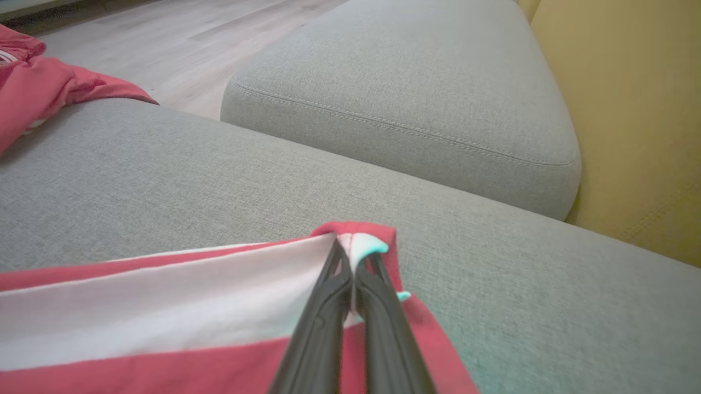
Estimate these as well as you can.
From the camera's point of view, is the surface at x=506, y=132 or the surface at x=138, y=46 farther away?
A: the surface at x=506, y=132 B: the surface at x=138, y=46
B
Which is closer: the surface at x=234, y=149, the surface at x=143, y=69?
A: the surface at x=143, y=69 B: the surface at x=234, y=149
B
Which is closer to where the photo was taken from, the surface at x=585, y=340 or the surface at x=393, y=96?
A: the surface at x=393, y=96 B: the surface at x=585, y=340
B
